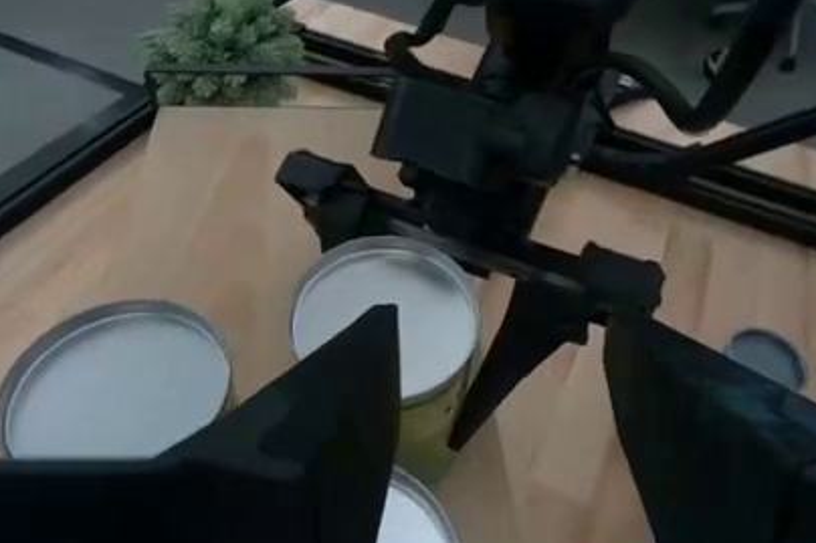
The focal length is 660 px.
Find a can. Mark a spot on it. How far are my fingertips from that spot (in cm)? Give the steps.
Where the fingertips would meet: pixel (515, 344), depth ≈ 11.0 cm
Can: pixel (116, 386), depth ≈ 20.3 cm
Ahead = object depth − fingertip depth = 20.3 − 11.0 = 9.3 cm
Right of the fingertips ≈ -11.6 cm
Down from the fingertips ≈ 3.0 cm
Straight-line distance = √(ahead² + right² + down²) = √(9.3² + (-11.6)² + 3.0²) = 15.2 cm
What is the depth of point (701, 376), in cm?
7.9
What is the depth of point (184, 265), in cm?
35.1
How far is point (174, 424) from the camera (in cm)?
19.5
